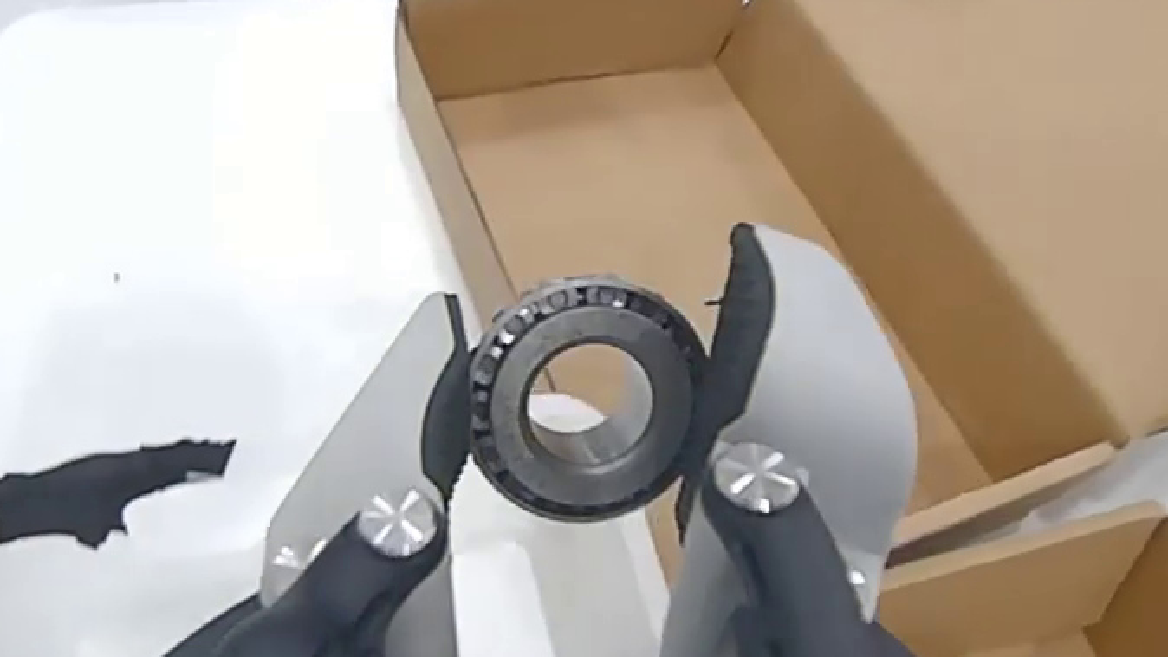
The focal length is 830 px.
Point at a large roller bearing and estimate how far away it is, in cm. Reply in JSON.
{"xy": [610, 468], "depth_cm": 13.1}
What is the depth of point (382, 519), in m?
0.087
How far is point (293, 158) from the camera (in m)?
0.427
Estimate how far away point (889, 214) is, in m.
0.409
